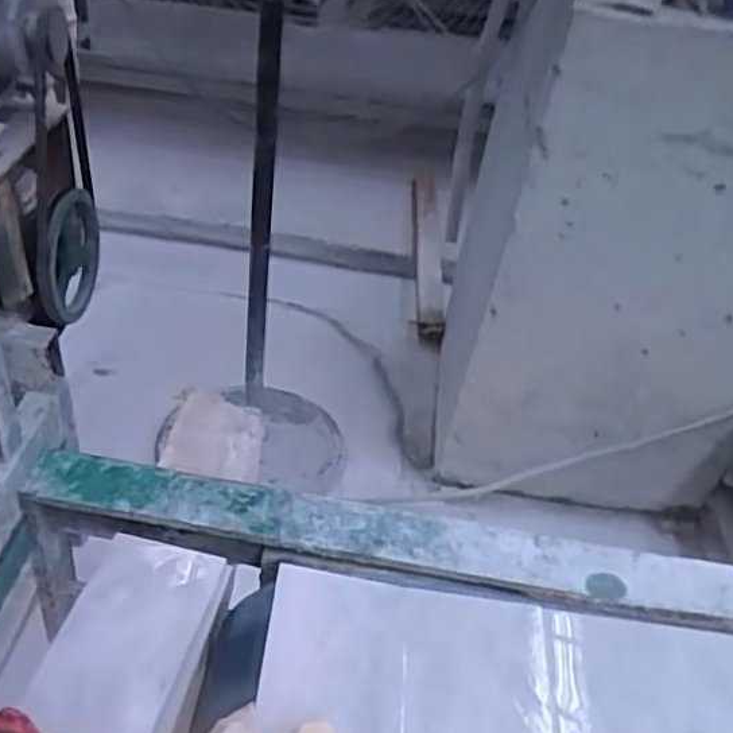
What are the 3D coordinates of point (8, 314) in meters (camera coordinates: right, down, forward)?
(-0.571, -0.078, 1.271)

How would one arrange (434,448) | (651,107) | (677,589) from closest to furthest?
1. (677,589)
2. (651,107)
3. (434,448)

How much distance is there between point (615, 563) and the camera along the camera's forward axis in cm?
71.6

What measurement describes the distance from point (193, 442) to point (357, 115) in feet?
6.737

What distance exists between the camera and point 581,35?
121.3 centimetres

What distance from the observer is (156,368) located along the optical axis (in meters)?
2.030

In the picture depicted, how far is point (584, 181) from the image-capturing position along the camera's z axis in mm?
1344

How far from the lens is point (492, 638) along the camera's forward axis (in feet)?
1.943

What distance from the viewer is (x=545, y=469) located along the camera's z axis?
1662 millimetres

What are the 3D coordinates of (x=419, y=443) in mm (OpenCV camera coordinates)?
(107, 177, 1789)

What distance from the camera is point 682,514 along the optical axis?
1.716 metres

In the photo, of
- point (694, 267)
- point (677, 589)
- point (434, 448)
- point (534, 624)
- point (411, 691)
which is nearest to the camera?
point (411, 691)

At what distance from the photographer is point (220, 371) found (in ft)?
6.806

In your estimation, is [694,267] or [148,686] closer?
[148,686]

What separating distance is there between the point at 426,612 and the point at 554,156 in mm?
895

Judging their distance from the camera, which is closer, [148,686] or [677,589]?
[148,686]

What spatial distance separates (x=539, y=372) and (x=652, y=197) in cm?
36.8

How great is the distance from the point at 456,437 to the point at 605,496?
0.330 metres

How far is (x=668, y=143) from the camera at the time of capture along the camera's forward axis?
1.305 metres

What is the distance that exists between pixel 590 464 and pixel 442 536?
3.274 feet

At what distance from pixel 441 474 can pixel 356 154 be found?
4.313ft

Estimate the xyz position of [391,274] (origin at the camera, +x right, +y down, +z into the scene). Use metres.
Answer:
(0.056, -0.243, 2.395)

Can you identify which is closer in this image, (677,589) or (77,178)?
(677,589)
